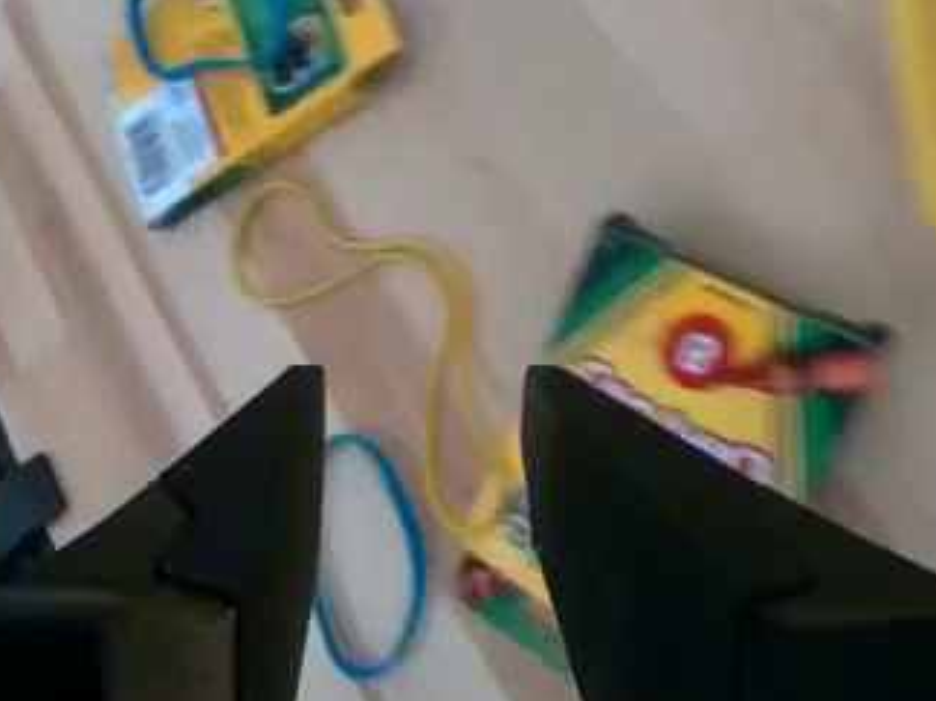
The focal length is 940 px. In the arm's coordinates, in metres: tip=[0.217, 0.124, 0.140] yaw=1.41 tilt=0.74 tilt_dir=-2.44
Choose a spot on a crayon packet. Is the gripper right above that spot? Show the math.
Crayon packet: at (624, 343)
Going straight down, the gripper lands at: (707, 368)
Error right in the picture ≈ -0.020 m
Error up in the picture ≈ 0.006 m
Picture right, in the arm's axes = (cos(yaw), sin(yaw)) = (cos(1.41), sin(1.41)) = (0.160, 0.987)
Picture up, in the arm's axes = (-sin(yaw), cos(yaw)) = (-0.987, 0.160)
Move = error right * picture right + error up * picture up = -0.020 * (0.160, 0.987) + 0.006 * (-0.987, 0.160) = (-0.009, -0.019) m
Target = tip + move = (0.217, 0.124) + (-0.009, -0.019) = (0.208, 0.105) m
Length of the move = sqrt((-0.009)^2 + (-0.019)^2) = 0.021 m
Lined up (within 0.02 m)? 0.021 >= 0.02, so no
